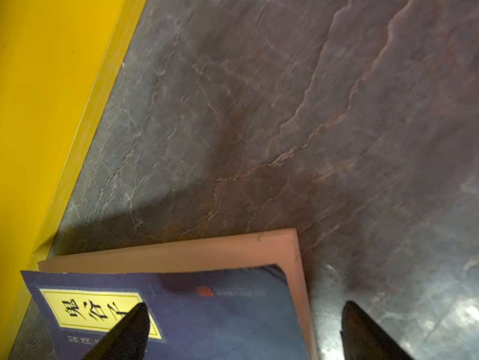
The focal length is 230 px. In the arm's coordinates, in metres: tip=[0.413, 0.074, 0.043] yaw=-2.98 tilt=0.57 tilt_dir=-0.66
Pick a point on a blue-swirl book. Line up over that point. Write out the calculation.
Blue-swirl book: pixel (228, 344)
Where the gripper would land: (241, 314)
Error right in the image ≈ -0.009 m
Error up in the image ≈ -0.020 m
Image right, in the arm's axes = (cos(yaw), sin(yaw)) = (cos(-2.98), sin(-2.98)) = (-0.987, -0.161)
Image up, in the arm's axes = (-sin(yaw), cos(yaw)) = (0.161, -0.987)
Move = error right · image right + error up · image up = -0.009 · (-0.987, -0.161) + (-0.020) · (0.161, -0.987) = (0.006, 0.021) m
New position = tip + move = (0.413, 0.074) + (0.006, 0.021) = (0.419, 0.095) m
Distance to move = √(0.006² + 0.021²) = 0.022 m
Lined up before the move (within 0.02 m)? 0.022 ≥ 0.02, so no
